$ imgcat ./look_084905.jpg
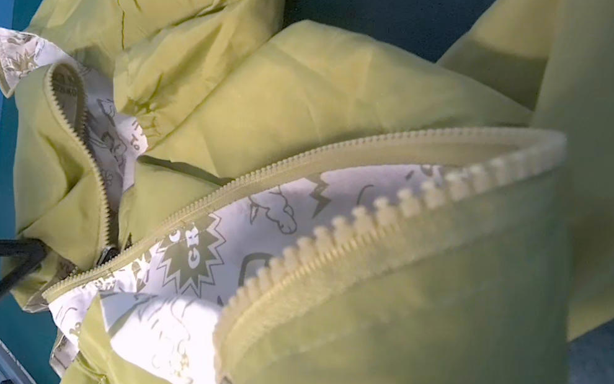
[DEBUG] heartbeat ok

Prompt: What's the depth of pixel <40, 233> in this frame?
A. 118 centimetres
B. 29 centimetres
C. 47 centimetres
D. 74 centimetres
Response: B.

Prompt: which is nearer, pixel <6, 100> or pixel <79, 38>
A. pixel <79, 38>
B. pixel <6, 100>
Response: A.

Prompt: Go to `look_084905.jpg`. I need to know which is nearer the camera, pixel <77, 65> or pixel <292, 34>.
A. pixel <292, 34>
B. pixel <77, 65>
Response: A.

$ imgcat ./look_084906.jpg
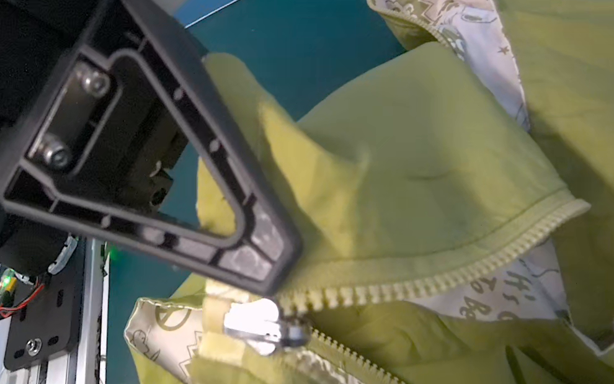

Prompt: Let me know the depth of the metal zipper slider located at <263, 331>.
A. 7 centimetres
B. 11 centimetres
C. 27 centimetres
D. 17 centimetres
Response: B.

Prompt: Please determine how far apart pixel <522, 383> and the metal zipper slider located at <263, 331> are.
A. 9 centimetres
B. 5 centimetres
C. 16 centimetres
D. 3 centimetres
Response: C.

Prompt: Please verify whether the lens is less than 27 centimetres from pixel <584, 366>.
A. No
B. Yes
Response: B.

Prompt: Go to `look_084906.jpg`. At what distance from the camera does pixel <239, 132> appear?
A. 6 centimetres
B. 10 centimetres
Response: B.

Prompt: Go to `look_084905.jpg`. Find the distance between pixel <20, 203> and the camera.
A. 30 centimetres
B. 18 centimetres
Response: A.

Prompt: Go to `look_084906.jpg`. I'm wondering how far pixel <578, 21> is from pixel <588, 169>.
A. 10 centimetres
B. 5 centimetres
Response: A.

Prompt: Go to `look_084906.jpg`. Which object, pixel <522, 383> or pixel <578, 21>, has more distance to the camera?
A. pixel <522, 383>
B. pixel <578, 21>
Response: B.

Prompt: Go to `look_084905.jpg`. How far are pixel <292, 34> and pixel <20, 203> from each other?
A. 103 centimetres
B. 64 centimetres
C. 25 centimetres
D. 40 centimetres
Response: C.

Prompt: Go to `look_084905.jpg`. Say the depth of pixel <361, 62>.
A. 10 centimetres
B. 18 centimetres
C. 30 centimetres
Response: B.

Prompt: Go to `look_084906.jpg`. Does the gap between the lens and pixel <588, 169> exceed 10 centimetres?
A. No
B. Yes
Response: B.

